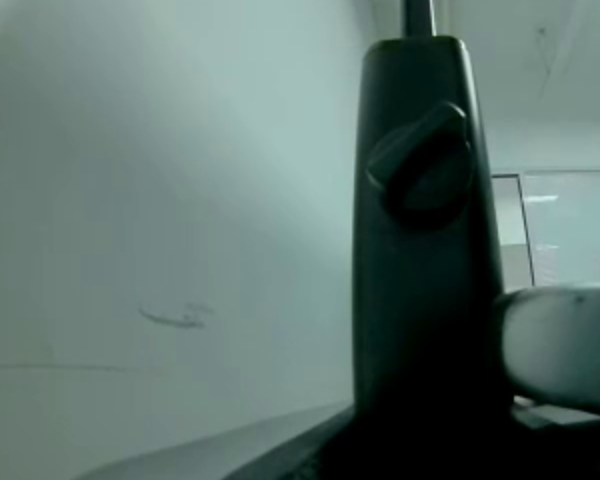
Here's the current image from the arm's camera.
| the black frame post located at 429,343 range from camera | 8 centimeters. |
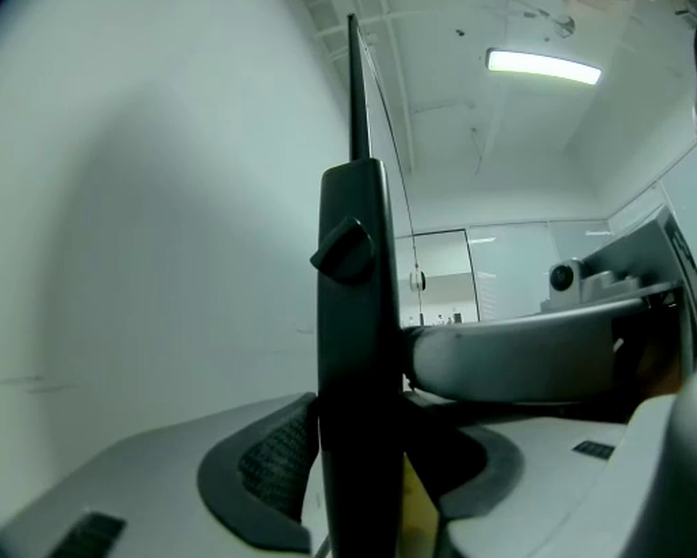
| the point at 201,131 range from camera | 38 centimeters. |
